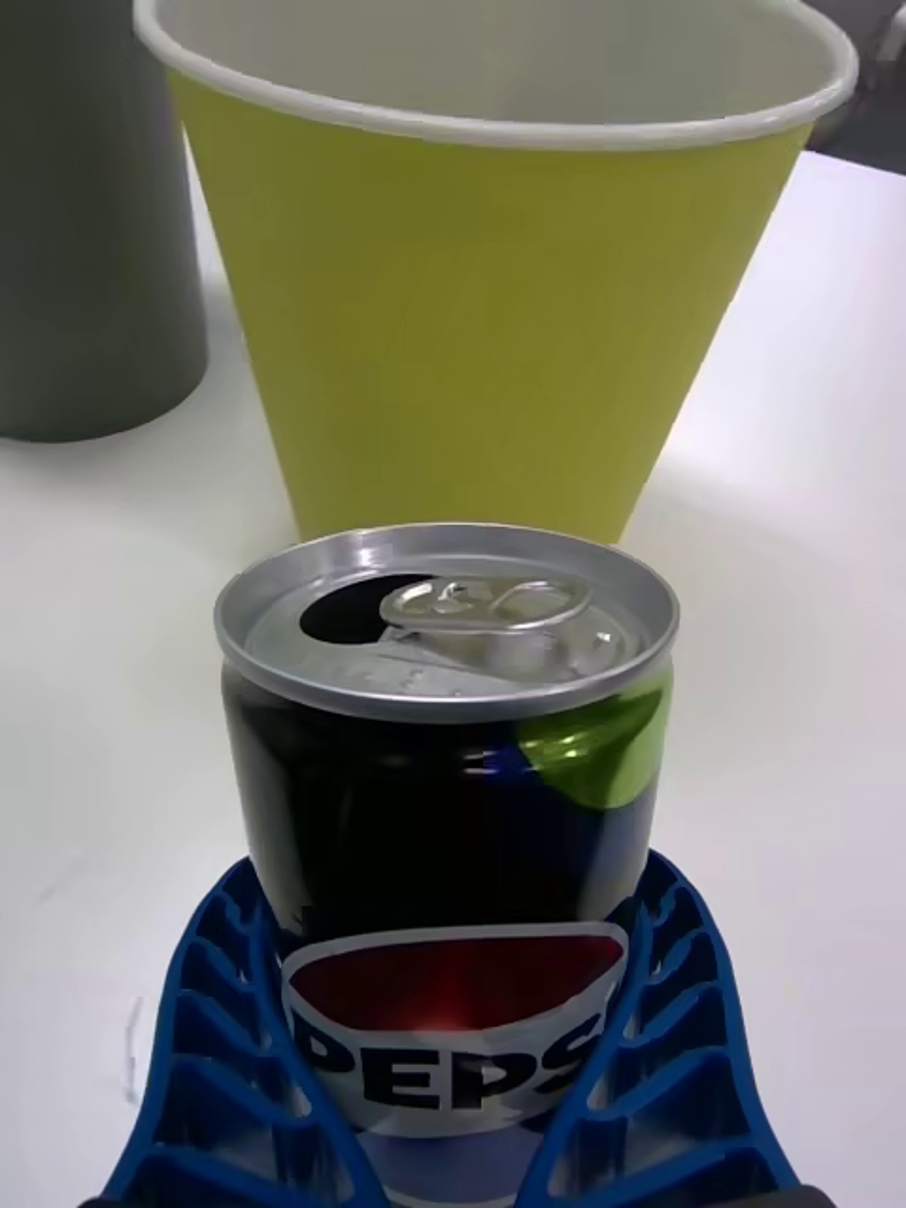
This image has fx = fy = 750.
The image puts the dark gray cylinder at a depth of 379mm.
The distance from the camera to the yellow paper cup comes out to 180mm.
